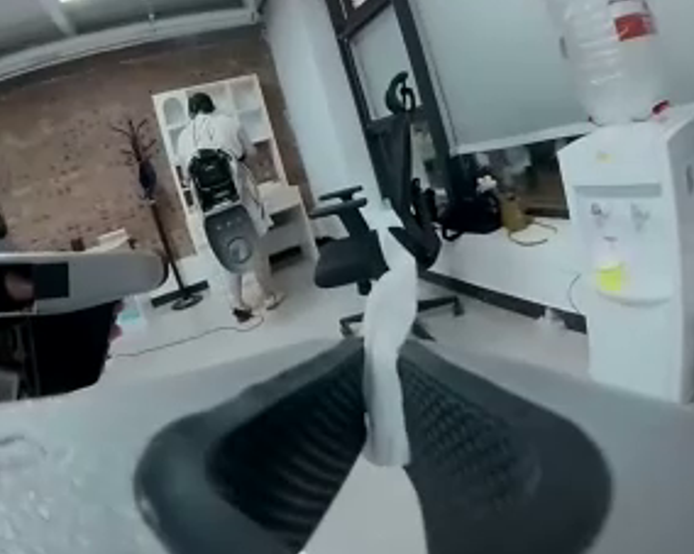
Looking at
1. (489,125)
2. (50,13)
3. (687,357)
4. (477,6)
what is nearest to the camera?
(687,357)

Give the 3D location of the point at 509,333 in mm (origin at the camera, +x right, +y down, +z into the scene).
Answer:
(728, 280, 1646)

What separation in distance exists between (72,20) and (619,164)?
426.1 cm

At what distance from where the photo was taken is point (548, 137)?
151.5 centimetres

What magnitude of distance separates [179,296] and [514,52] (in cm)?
341.2

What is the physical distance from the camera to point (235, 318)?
9.121 ft

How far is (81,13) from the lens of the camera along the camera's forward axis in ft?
8.140

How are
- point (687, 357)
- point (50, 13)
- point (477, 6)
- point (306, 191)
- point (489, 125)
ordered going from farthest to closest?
point (306, 191)
point (50, 13)
point (489, 125)
point (477, 6)
point (687, 357)

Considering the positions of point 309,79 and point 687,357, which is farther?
point 309,79

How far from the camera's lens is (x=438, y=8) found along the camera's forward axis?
5.516ft

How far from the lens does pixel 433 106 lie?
2.045 m

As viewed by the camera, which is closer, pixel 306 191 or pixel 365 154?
pixel 365 154

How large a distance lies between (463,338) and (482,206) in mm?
661

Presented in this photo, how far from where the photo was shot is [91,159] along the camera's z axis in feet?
10.080

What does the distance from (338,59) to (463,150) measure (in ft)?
4.682

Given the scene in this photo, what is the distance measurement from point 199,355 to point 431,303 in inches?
58.62

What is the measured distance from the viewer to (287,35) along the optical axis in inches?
113.19

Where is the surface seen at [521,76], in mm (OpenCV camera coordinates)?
(845, -919, 1466)

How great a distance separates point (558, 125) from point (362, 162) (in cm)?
175.5

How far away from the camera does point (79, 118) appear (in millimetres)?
2929

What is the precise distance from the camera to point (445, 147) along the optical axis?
2.134 meters

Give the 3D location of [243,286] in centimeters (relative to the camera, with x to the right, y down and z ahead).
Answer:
(-76.1, 8.8, 275.9)

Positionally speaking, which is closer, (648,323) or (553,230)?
(648,323)
